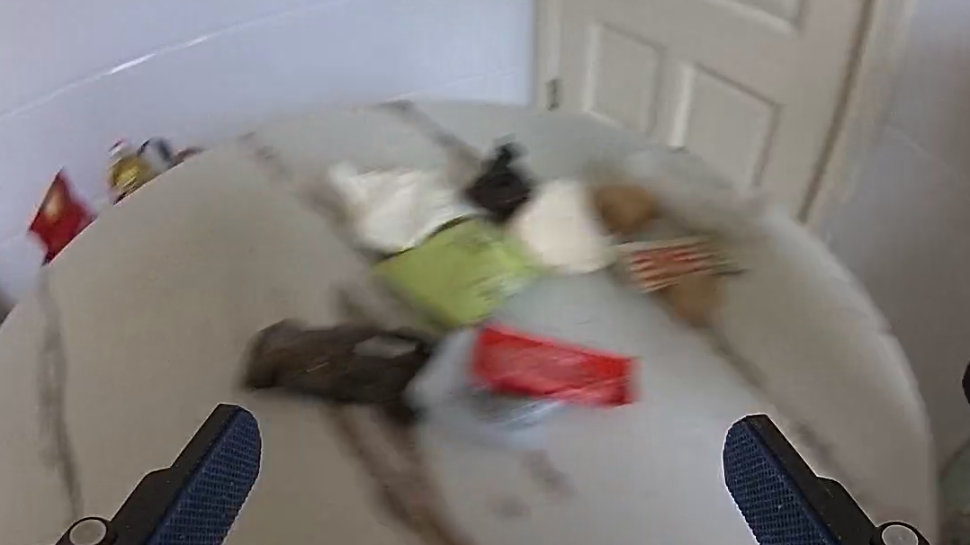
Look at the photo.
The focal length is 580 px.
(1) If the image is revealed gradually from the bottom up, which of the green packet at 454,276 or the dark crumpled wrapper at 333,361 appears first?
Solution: the dark crumpled wrapper
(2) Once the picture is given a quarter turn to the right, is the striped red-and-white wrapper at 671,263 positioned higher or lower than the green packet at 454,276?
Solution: lower
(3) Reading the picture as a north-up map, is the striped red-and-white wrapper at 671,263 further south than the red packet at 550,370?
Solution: no
